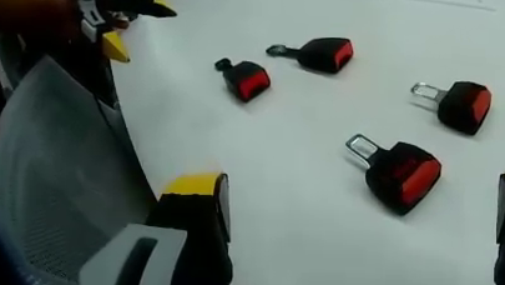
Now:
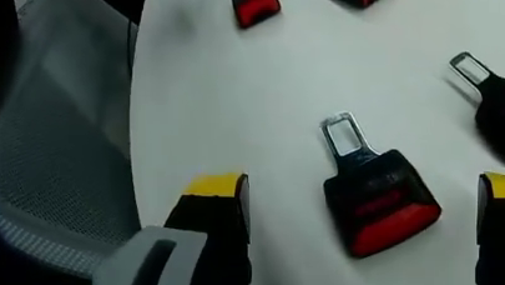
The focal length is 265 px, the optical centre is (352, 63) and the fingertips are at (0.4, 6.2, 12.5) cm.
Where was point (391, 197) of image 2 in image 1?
[411, 163]
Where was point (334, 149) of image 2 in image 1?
[360, 156]
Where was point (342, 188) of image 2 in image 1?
[378, 168]
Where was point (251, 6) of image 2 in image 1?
[248, 84]
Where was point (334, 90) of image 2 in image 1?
[336, 128]
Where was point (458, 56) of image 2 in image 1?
[414, 86]
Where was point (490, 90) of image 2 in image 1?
[442, 96]
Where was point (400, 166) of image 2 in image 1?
[408, 148]
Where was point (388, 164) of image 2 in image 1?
[399, 150]
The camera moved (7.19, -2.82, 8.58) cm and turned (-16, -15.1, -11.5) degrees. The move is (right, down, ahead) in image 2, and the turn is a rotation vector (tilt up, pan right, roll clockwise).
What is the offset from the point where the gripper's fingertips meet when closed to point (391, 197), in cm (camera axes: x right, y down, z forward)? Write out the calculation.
Same point in image 1: (411, 163)
Lens distortion: large, but it has little effect on this depth
With the camera's turn undone = (411, 163) rotated by (16, 15.1, 11.5) degrees = (468, 106)
Parallax in y = 106 − 197 = -91 px
Pixels from centre = 106 − 63 = 43 px
Depth = (focal length × move down − pixels from centre × move ahead) / parallax = (265 × (-2.82) − 43 × 8.58) / (-91) = (-747.3 − 368.94) / (-91) = -1116.24 / (-91) = 12.3 cm
Right of the camera ≈ 2.0 cm
Down from the camera ≈ 6.9 cm
From the fingertips = (right, down, depth) − fingertips = (2.0, 6.9, 12.3) − (0.4, 6.2, 12.5) = (1.6, 0.7, -0.2) cm
Between the fingers? yes
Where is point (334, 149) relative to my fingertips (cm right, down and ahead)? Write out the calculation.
Same point in image 1: (360, 156)
Lens distortion: small
With the camera's turn undone = (360, 156) rotated by (16, 15.1, 11.5) degrees = (418, 87)
Parallax in x = 418 − 334 = 84 px
Pixels from centre = 418 − 352 = 66 px
Depth = (focal length × move right − pixels from centre × move ahead) / parallax = (265 × 7.19 − 66 × 8.58) / 84 = (1905.35 − 566.28) / 84 = 1339.07 / 84 = 15.9 cm
Right of the camera ≈ -1.1 cm
Down from the camera ≈ 5.4 cm
From the fingertips = (right, down, depth) − fingertips = (-1.1, 5.4, 15.9) − (0.4, 6.2, 12.5) = (-1.5, -0.8, 3.4) cm
Between the fingers? no
